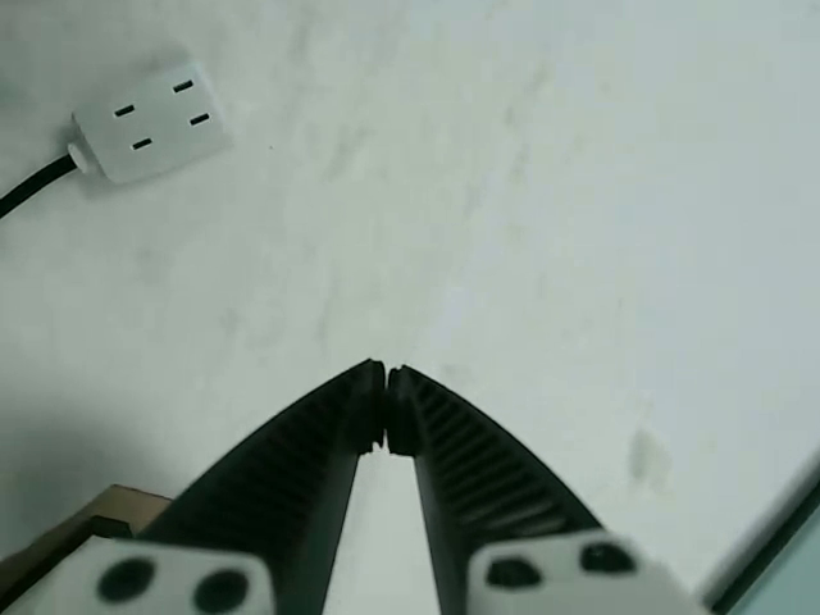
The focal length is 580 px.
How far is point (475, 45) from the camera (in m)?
0.240
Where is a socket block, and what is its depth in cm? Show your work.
Position in the image: (151, 122)
Edges: (93, 156), (211, 96)
Span in the image = √((211 − 93)² + (156 − 96)²) = 132 px
Real span ≈ 4.5 cm
Depth = focal length × real span / span in the image = 580 × 4.5 / 132 = 19.8 cm
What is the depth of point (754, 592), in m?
0.300
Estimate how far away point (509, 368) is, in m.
0.264
